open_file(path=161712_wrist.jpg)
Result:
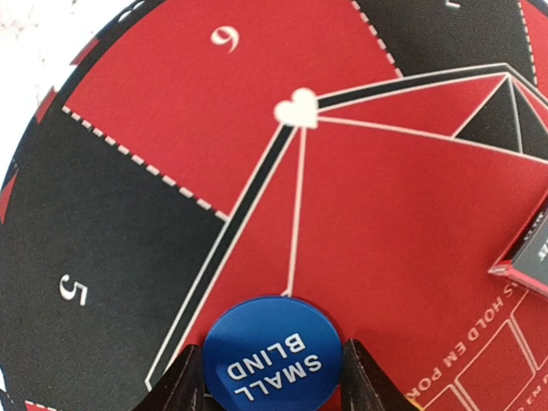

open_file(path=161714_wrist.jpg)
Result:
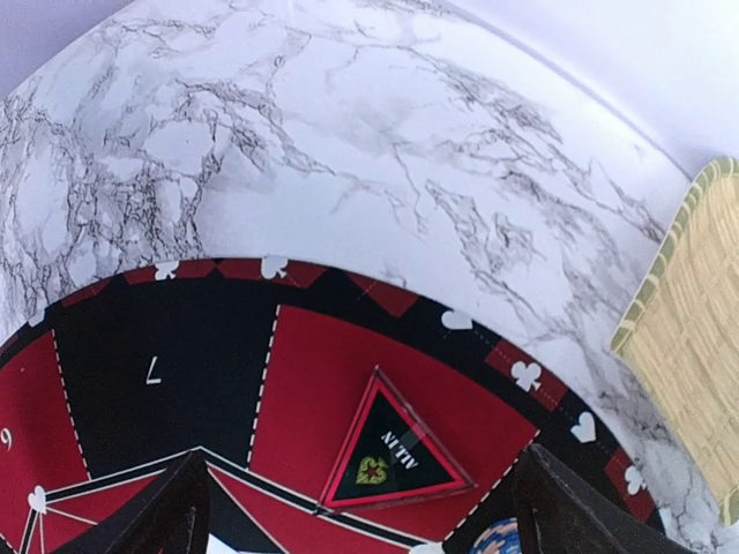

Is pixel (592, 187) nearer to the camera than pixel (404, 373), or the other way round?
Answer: pixel (404, 373)
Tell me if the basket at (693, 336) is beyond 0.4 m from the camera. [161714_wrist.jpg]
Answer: No
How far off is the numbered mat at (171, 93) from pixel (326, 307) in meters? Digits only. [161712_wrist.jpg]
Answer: 0.095
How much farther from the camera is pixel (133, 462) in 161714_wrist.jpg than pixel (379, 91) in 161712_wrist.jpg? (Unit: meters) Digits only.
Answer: 0.050
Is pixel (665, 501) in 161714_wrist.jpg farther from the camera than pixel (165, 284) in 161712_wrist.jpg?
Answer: Yes
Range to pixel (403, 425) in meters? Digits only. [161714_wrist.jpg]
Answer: 0.164
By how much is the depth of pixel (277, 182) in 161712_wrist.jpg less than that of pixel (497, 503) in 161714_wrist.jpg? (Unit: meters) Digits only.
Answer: 0.048
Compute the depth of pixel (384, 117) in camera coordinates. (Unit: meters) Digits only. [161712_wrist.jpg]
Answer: 0.104
